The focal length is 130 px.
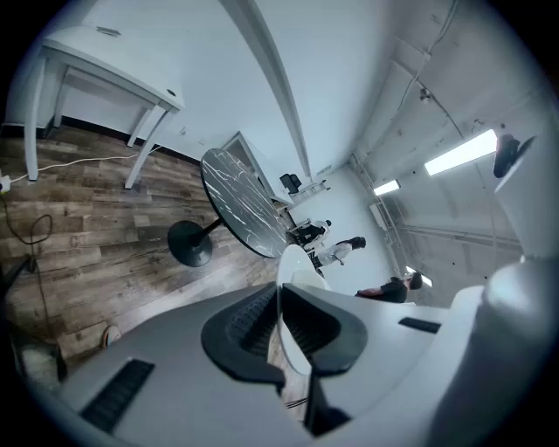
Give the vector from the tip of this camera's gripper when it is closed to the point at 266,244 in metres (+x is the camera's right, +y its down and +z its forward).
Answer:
(-0.079, 0.066, 0.581)

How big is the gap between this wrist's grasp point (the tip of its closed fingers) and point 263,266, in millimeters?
1841

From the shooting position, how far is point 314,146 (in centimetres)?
243.9

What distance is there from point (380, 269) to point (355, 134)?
4.660 metres

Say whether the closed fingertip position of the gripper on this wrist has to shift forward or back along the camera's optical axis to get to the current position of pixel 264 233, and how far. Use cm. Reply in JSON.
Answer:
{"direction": "forward", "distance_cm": 62.8}

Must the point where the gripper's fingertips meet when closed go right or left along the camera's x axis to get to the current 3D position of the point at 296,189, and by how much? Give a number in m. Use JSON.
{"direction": "right", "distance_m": 0.354}

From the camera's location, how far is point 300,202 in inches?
196.41

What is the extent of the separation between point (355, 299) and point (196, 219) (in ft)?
4.704

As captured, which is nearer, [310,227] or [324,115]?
[324,115]

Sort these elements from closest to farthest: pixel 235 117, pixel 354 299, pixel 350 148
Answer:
pixel 354 299
pixel 235 117
pixel 350 148

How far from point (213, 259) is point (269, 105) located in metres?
1.816

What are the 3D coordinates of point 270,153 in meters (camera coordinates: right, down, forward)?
(-0.175, -1.241, 2.194)

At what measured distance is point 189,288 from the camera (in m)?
0.803

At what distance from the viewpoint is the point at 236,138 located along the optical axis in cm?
145.2

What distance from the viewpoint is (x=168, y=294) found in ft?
2.123

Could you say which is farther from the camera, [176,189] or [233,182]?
[176,189]

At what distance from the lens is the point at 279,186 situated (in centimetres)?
178.5

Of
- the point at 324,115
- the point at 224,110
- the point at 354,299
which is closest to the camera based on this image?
the point at 354,299

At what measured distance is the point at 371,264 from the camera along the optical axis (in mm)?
4243

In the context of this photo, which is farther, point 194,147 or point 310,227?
point 310,227

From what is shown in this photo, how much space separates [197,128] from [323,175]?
427.3 centimetres

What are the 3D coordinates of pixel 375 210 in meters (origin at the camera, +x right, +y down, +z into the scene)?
(3.321, -0.410, 4.032)

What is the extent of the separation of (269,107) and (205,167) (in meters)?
1.387

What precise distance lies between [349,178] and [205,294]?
5305 mm

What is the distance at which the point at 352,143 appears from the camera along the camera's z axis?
306.7cm

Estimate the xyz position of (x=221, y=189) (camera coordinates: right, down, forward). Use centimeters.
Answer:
(-26.4, -14.7, 55.5)

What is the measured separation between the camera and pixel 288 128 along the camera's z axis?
5.933 ft
